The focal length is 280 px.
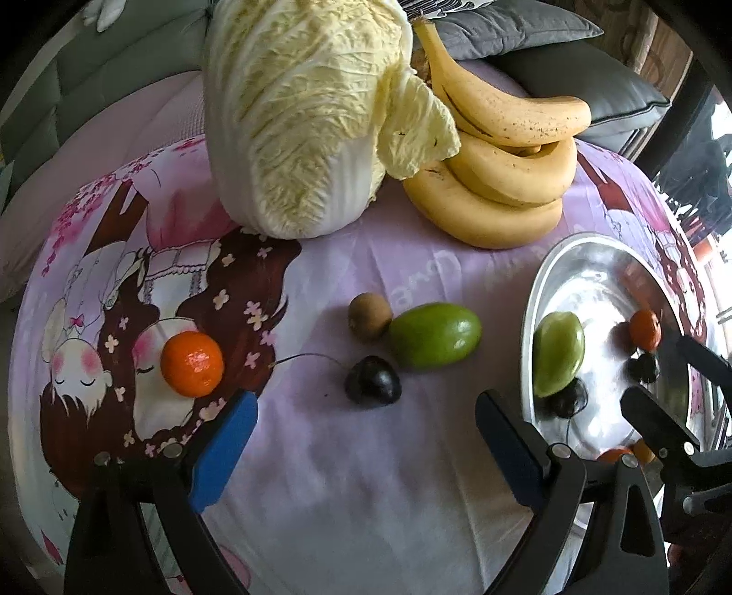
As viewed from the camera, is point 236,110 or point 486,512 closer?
point 236,110

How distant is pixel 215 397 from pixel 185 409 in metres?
0.03

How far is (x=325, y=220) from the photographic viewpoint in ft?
0.51

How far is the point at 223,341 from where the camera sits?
167 mm

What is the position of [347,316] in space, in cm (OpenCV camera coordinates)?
(-1.0, 0.1, 17.3)

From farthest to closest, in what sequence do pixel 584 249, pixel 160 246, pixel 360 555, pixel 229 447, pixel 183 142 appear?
pixel 183 142
pixel 160 246
pixel 584 249
pixel 360 555
pixel 229 447

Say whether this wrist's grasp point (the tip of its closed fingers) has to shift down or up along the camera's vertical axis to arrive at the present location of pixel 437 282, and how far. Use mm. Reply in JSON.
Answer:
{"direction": "up", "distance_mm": 56}

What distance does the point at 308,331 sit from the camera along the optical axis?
0.555 ft

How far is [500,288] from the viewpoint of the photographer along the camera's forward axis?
0.18 m

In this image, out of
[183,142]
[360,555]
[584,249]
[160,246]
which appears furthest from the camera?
[183,142]

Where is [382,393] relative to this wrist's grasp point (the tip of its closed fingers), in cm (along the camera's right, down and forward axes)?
(0.9, 0.6, 1.1)

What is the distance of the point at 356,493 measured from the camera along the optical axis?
0.14 meters

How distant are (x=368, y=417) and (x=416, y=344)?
5.0cm

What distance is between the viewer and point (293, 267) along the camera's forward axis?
0.19 meters

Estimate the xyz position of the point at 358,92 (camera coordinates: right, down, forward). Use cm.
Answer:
(-0.3, -9.0, 8.8)

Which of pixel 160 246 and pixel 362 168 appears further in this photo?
pixel 160 246

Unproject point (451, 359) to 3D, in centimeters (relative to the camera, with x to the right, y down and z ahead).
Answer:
(4.7, 2.4, 14.6)

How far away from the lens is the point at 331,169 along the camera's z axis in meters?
0.12

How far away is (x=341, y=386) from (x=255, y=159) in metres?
0.13

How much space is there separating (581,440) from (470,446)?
0.09 meters

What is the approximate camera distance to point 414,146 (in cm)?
11.0

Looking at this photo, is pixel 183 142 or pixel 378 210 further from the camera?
pixel 183 142

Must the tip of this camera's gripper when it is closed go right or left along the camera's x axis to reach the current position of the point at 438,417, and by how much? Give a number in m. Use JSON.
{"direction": "right", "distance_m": 0.043}

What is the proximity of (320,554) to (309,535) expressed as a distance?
0.58 inches

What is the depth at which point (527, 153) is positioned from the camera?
162 mm

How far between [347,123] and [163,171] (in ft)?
0.89

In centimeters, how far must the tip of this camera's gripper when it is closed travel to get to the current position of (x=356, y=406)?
3.0
